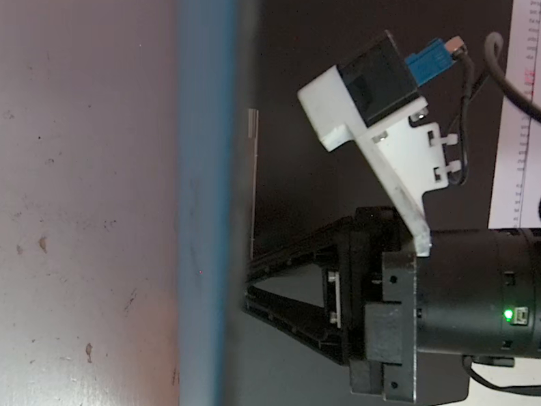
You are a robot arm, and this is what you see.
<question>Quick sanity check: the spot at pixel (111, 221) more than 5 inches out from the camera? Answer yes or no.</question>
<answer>yes</answer>
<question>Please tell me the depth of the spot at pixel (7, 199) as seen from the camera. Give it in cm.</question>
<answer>Looks like 21.5 centimeters.</answer>
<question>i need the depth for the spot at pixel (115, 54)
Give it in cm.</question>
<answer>The depth is 24.5 centimeters.</answer>
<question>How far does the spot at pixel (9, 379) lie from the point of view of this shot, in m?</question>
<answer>About 0.216 meters from the camera.</answer>
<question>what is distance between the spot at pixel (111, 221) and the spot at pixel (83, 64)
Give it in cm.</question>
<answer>I get 7.9 centimeters.</answer>
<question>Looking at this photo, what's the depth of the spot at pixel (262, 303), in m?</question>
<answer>The camera is 0.260 meters from the spot at pixel (262, 303).</answer>
